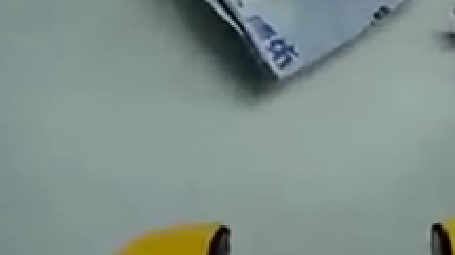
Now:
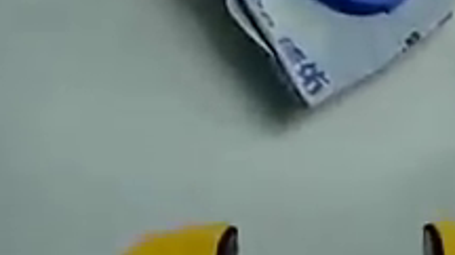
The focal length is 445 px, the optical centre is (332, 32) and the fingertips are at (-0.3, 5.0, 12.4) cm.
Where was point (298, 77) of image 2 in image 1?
[267, 52]
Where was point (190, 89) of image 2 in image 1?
[169, 77]
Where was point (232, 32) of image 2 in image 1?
[205, 14]
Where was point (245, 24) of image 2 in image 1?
[215, 5]
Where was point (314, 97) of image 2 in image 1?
[284, 71]
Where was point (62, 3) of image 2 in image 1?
out of view
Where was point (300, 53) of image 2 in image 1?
[269, 30]
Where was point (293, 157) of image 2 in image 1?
[270, 131]
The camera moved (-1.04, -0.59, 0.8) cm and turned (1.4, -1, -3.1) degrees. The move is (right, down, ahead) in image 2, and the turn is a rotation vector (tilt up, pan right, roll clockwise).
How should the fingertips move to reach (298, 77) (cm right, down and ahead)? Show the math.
Match in image 1: (267, 52)
Lens distortion: small
Corrected for the turn = (267, 52) rotated by (-1.4, 1, 3.1) degrees = (274, 60)
Shift in x = 274 - 298 = -24 px
Pixels from centre = 274 - 332 = -58 px
Depth = (focal length * move right - pixels from centre * move ahead) / shift = (445 * (-1.04) - (-58) * 0.8) / (-24) = (-462.8 - (-46.4)) / (-24) = -416.4 / (-24) = 17.3 cm
Right of the camera = (x - centre x) * depth / focal length = (298 - 332) * 17.3 / 445 = -1.3 cm
Down from the camera = (y - centre y) * depth / focal length = (77 - 32) * 17.3 / 445 = 1.7 cm
From the fingertips = (right, down, depth) - fingertips = (-1.3, 1.7, 17.3) - (-0.3, 5.0, 12.4) = (-1.0, -3.3, 4.9) cm
Between the fingers? no
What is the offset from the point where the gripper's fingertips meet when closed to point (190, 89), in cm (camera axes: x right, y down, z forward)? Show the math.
Match in image 1: (169, 77)
Lens distortion: too large to triangulate
Estimated depth ~ 16.1 cm
Right of the camera ~ -5.4 cm
Down from the camera ~ 2.2 cm
From the fingertips = (right, down, depth) - fingertips = (-5.4, 2.2, 16.1) - (-0.3, 5.0, 12.4) = (-5.1, -2.8, 3.7) cm
Between the fingers? no
